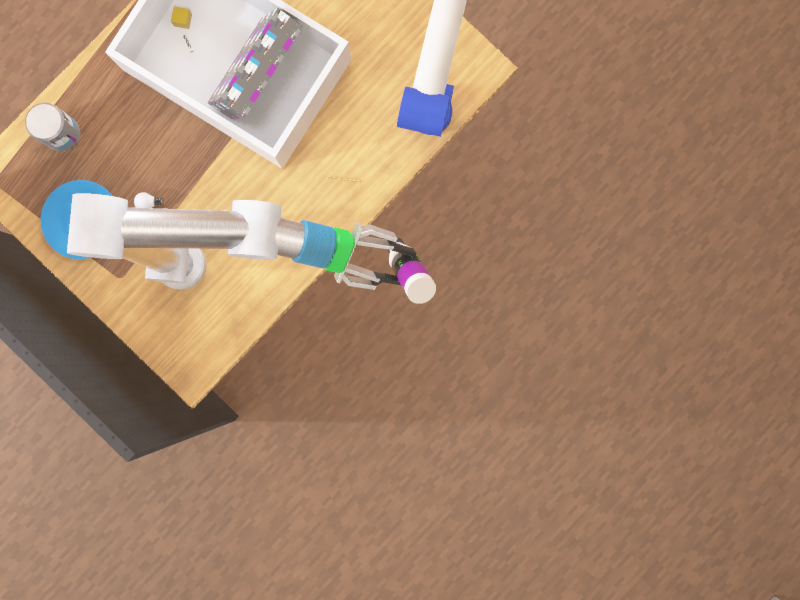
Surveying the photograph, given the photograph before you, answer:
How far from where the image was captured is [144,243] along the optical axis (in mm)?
1448

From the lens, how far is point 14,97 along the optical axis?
117.92 inches

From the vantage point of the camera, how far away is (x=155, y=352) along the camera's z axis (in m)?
2.034

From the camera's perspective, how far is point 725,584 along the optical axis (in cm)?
291.3

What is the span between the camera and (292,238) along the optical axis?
155.9 cm

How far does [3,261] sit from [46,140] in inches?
15.46

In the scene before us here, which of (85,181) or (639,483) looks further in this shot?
(639,483)

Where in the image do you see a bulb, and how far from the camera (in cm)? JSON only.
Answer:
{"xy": [147, 201], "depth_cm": 201.7}

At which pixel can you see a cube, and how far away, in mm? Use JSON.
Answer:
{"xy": [181, 17], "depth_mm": 2036}

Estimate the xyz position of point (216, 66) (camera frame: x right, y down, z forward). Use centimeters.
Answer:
(-36.8, -46.8, 206.2)

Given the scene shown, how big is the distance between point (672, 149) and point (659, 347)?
57.5 centimetres

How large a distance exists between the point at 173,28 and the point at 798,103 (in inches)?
73.17

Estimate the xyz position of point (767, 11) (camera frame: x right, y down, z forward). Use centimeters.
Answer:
(107.4, -84.3, 300.4)

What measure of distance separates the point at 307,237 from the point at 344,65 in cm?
59.8

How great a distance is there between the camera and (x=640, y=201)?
117.08 inches

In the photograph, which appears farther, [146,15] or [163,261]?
[146,15]

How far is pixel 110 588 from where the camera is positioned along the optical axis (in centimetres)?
291.7

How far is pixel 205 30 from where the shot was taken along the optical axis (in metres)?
2.066
